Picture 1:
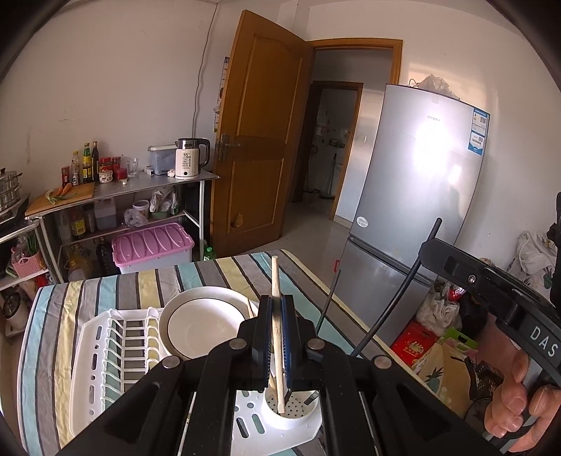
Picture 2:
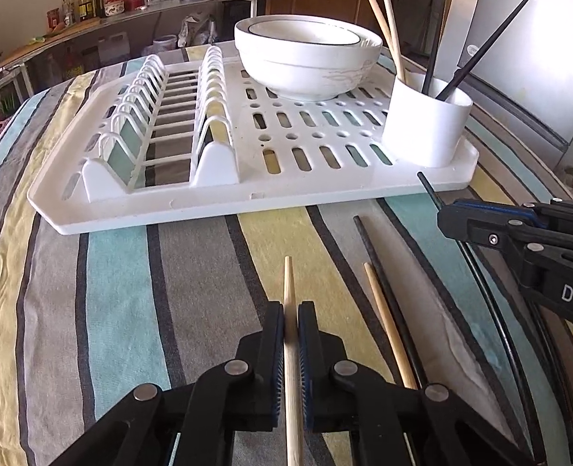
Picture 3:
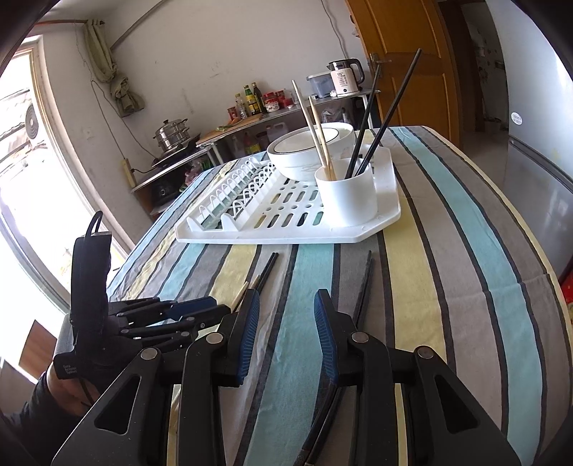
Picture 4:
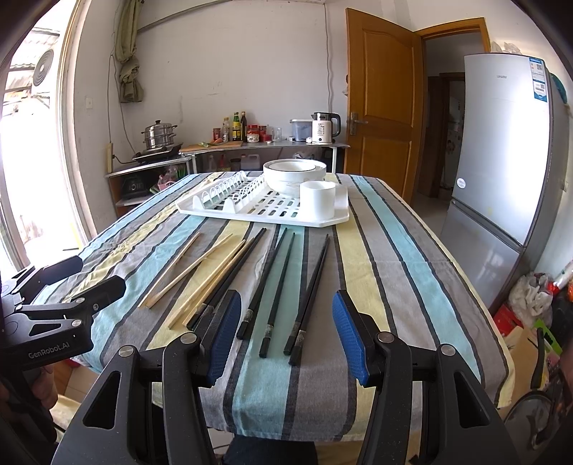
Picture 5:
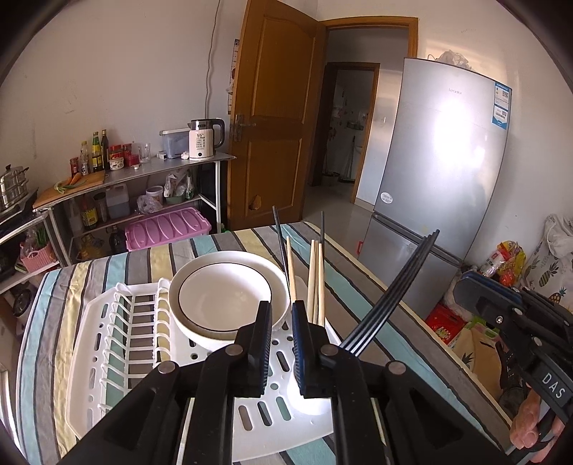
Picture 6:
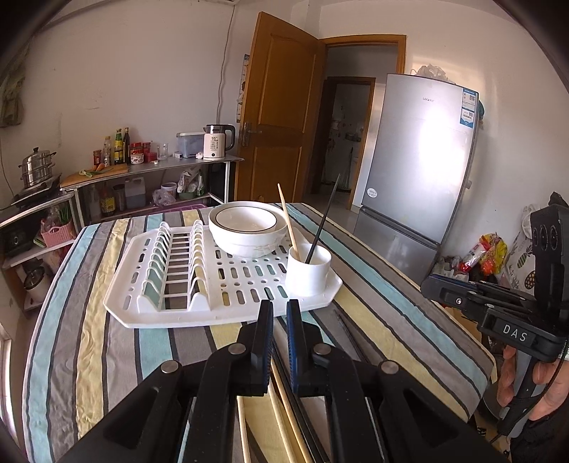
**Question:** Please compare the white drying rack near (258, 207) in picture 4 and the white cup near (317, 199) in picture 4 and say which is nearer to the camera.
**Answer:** The white cup is in front.

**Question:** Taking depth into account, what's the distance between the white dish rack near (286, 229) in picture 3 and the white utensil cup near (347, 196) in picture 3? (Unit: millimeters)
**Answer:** The distance is about 96 mm.

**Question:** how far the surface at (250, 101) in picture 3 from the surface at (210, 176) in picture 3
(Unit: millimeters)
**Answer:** ~1137 mm

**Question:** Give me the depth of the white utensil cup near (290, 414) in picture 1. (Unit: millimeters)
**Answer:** About 196 mm.

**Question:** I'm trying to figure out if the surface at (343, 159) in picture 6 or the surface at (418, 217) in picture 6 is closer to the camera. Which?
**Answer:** That would be the surface at (418, 217) in picture 6.

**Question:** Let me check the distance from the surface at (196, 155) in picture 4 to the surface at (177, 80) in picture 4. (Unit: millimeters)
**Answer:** Just about 840 mm.

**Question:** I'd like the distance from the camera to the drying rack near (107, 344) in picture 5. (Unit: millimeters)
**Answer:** 220 mm from the camera.

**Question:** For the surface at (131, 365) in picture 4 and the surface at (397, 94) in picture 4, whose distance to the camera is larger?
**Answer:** That would be the surface at (397, 94) in picture 4.

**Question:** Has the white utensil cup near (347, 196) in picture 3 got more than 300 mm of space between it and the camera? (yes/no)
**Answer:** no

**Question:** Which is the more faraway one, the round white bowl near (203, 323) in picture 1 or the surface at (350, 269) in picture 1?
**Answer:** The surface at (350, 269) in picture 1 is the farther one.

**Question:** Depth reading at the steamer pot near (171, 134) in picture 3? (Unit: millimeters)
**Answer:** Close to 1281 mm.

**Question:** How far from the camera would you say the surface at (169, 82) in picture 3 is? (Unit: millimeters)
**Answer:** 1268 mm, roughly.

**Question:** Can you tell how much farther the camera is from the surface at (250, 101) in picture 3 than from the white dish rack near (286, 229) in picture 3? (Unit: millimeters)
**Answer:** 1121 mm, approximately.

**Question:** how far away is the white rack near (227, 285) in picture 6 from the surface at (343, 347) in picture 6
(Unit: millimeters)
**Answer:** Roughly 204 mm in a straight line.

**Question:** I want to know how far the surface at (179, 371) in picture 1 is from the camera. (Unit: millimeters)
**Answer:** Maybe 61 mm.

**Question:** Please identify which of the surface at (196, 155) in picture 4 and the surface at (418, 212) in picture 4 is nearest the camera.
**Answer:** Should be the surface at (196, 155) in picture 4.

